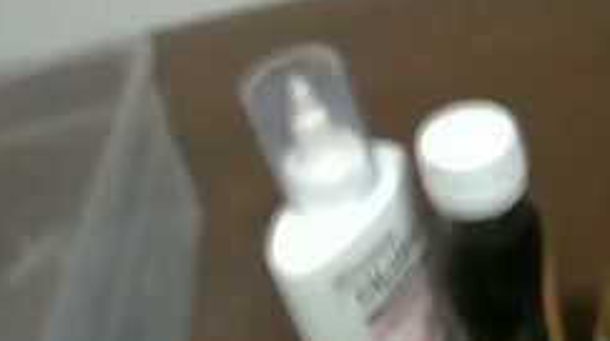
Going by the picture, should the white cap @ column 470, row 144 be shifted left or right to make it more off-centre? -> right
Panning which way, right or left, would bring the white cap @ column 470, row 144 through the centre of the view before it exits? -> right
